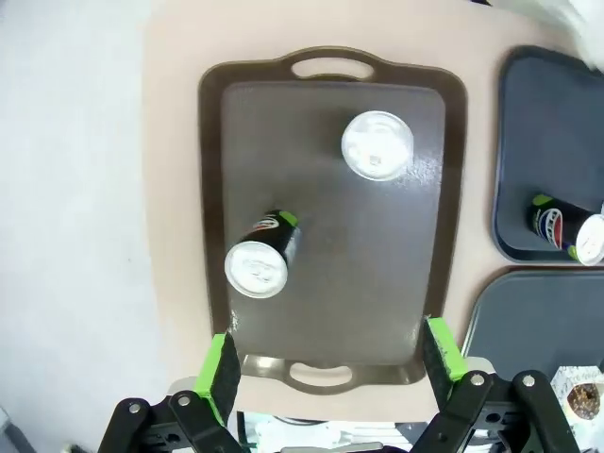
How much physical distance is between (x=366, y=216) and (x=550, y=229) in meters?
0.210

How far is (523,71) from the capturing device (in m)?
0.308

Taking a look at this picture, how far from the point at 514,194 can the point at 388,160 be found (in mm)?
218

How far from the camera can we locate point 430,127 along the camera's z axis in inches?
13.48

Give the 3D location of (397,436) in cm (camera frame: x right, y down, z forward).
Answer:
(22.1, 47.4, 66.9)

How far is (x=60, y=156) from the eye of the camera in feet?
1.737

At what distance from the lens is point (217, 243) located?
1.308 ft

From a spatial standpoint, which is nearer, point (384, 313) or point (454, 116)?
point (454, 116)

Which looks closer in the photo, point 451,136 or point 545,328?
point 451,136

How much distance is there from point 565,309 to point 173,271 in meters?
0.562

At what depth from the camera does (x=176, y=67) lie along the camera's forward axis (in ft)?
1.160

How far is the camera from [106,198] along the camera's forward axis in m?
0.548

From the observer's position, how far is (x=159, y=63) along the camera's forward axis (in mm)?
354

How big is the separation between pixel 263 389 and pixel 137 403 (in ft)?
1.379

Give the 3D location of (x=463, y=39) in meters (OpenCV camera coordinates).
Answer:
(0.182, -0.214, 0.311)

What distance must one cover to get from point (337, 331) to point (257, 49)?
13.91 inches

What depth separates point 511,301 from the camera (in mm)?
392

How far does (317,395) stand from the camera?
46.7 centimetres

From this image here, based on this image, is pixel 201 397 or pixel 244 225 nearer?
pixel 201 397

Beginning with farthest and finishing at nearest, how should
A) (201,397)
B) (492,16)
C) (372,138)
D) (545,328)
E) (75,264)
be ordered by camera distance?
(75,264) → (545,328) → (492,16) → (372,138) → (201,397)

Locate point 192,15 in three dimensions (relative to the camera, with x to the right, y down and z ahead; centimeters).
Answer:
(-12.9, -25.4, 33.4)

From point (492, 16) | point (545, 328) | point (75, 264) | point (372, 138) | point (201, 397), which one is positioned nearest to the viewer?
point (201, 397)

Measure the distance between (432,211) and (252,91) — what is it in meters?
0.242
